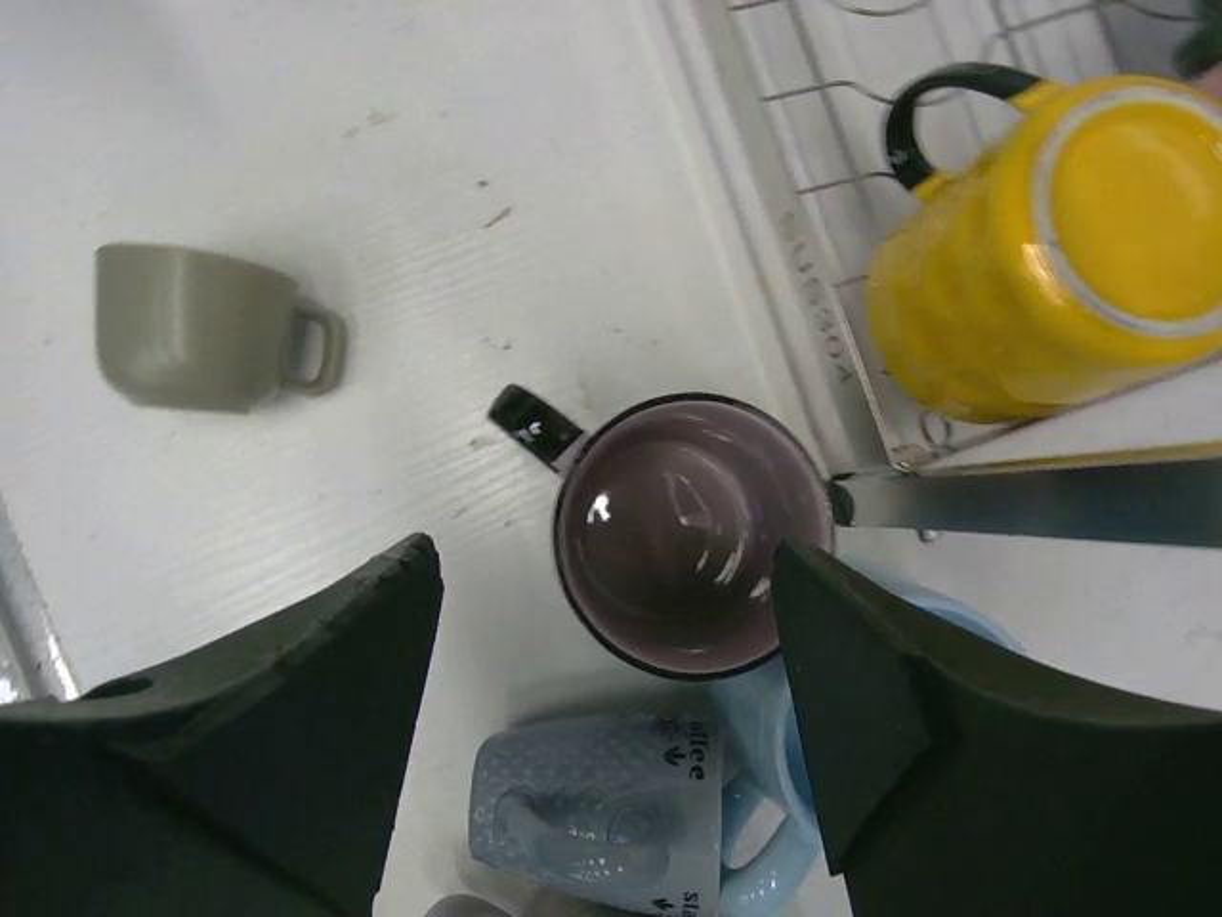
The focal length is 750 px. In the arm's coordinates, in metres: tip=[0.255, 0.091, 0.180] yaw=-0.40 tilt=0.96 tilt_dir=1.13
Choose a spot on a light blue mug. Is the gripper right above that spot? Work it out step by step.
Light blue mug: pixel (753, 702)
Spot straight below the gripper: (586, 535)
Gap right in the image ≈ 0.055 m
Gap up in the image ≈ -0.054 m
Image right, in the arm's axes = (cos(yaw), sin(yaw)) = (cos(-0.40), sin(-0.40)) = (0.921, -0.389)
Image up, in the arm's axes = (-sin(yaw), cos(yaw)) = (0.389, 0.921)
Move = gap right · image right + gap up · image up = 0.055 · (0.921, -0.389) + (-0.054) · (0.389, 0.921) = (0.030, -0.071) m
Goal = tip + move = (0.255, 0.091) + (0.030, -0.071) = (0.285, 0.020) m
Distance to move = √(0.030² + (-0.071)²) = 0.077 m
Lined up (within 0.02 m)? 0.077 ≥ 0.02, so no
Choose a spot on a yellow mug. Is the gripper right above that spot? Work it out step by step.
Yellow mug: pixel (1051, 281)
Spot straight below the gripper: (586, 535)
Gap right in the image ≈ 0.117 m
Gap up in the image ≈ 0.069 m
Image right, in the arm's axes = (cos(yaw), sin(yaw)) = (cos(-0.40), sin(-0.40)) = (0.921, -0.389)
Image up, in the arm's axes = (-sin(yaw), cos(yaw)) = (0.389, 0.921)
Move = gap right · image right + gap up · image up = 0.117 · (0.921, -0.389) + 0.069 · (0.389, 0.921) = (0.135, 0.018) m
Goal = tip + move = (0.255, 0.091) + (0.135, 0.018) = (0.390, 0.109) m
Distance to move = √(0.135² + 0.018²) = 0.136 m
Lined up (within 0.02 m)? 0.136 ≥ 0.02, so no
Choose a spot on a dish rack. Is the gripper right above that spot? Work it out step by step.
Dish rack: pixel (808, 71)
Spot straight below the gripper: (586, 535)
Gap right in the image ≈ 0.098 m
Gap up in the image ≈ 0.209 m
Image right, in the arm's axes = (cos(yaw), sin(yaw)) = (cos(-0.40), sin(-0.40)) = (0.921, -0.389)
Image up, in the arm's axes = (-sin(yaw), cos(yaw)) = (0.389, 0.921)
Move = gap right · image right + gap up · image up = 0.098 · (0.921, -0.389) + 0.209 · (0.389, 0.921) = (0.172, 0.154) m
Goal = tip + move = (0.255, 0.091) + (0.172, 0.154) = (0.427, 0.245) m
Distance to move = √(0.172² + 0.154²) = 0.231 m
Lined up (within 0.02 m)? 0.231 ≥ 0.02, so no
